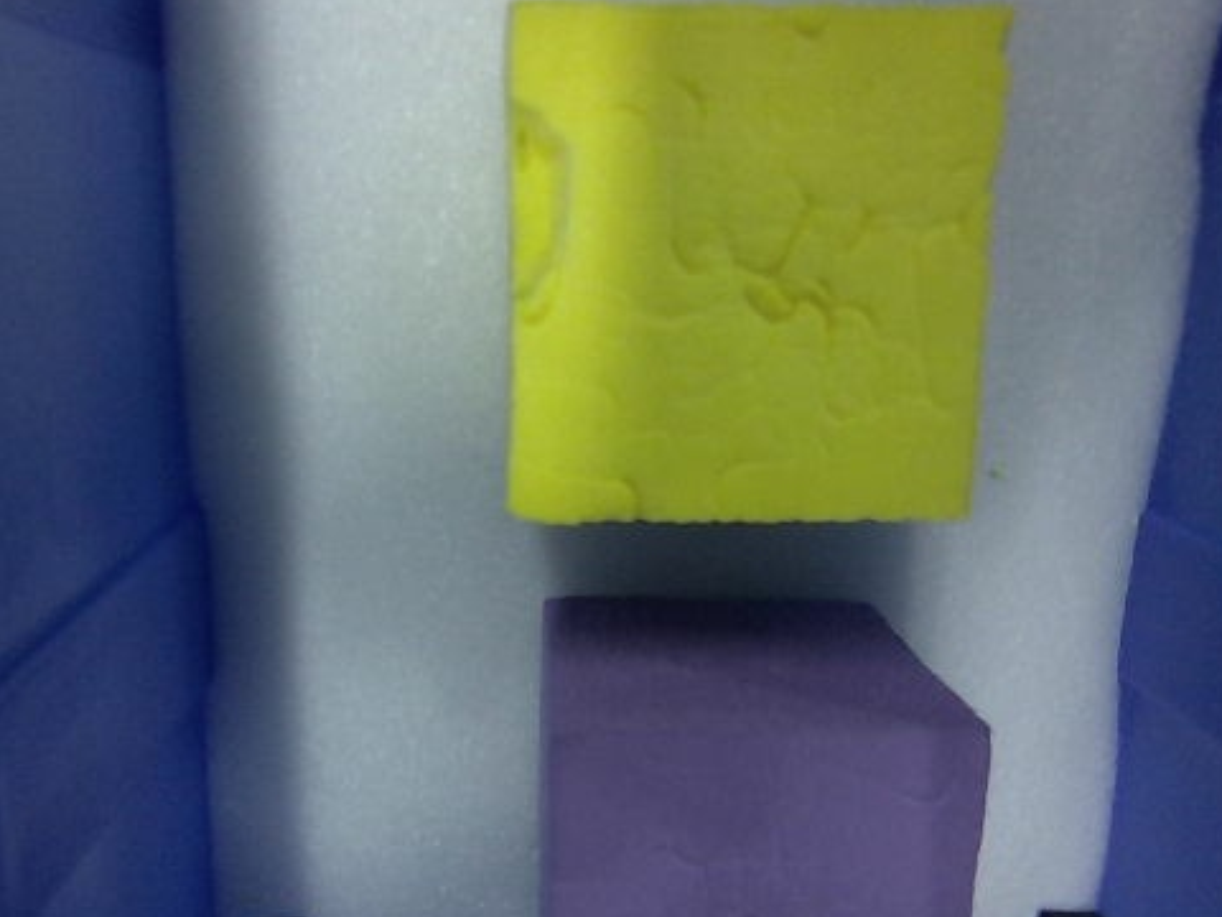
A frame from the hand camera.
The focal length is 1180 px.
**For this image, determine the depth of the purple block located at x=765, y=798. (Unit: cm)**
I'd estimate 16.0 centimeters.

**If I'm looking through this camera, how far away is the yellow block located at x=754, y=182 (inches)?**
Around 5.5 inches.

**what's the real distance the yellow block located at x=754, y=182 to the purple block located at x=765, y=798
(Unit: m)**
Roughly 0.081 meters.

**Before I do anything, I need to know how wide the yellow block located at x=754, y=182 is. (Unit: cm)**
Around 5.7 centimeters, I'd say.

